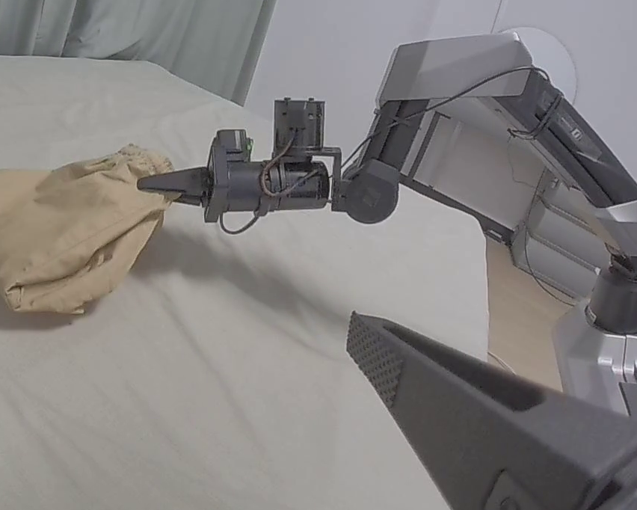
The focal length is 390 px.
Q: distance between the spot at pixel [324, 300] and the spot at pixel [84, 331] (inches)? The Euclidean distance from the spot at pixel [324, 300] to the spot at pixel [84, 331] measures 12.8 in.
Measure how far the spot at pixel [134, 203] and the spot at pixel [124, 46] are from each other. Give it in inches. Going straight from the spot at pixel [134, 203] to the spot at pixel [124, 46] covers 50.4 in.
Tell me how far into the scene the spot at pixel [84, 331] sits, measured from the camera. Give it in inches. Measured from the camera, the spot at pixel [84, 331] is 13.1 in away.
